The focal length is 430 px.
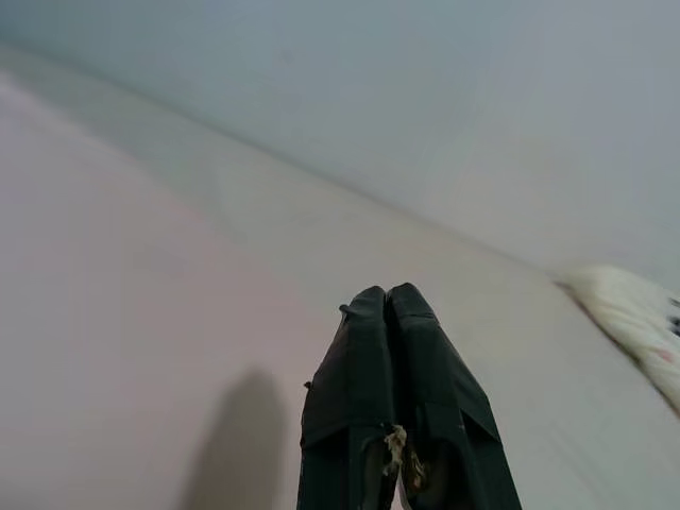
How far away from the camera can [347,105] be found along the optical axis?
793 mm

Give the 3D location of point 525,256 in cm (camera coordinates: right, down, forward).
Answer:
(39.1, 1.5, 91.5)

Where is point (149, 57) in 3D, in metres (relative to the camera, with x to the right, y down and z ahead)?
(-0.356, -0.355, 0.790)

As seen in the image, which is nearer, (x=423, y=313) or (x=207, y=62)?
(x=423, y=313)

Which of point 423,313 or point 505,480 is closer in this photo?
point 505,480

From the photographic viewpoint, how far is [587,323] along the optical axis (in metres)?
0.818

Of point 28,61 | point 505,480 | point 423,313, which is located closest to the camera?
point 505,480

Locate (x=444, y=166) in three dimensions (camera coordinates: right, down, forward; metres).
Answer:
(0.198, -0.161, 0.829)

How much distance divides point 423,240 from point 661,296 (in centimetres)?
52.3

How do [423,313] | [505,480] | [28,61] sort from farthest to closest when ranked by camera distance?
[28,61]
[423,313]
[505,480]

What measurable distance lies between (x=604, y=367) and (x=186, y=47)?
91.4 centimetres

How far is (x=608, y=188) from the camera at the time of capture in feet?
2.756

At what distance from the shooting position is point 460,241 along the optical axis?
889 millimetres

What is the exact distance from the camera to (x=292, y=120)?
0.812m

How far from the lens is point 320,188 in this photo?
31.85 inches

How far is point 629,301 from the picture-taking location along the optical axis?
83.6 cm

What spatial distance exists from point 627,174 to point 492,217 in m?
0.263

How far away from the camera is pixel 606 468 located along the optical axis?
47.4 centimetres

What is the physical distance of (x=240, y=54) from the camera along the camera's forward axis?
77.7 cm

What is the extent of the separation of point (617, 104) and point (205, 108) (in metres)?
0.770

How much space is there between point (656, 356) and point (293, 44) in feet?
2.738

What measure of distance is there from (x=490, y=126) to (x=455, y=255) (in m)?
0.246

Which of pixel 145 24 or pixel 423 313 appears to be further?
pixel 145 24
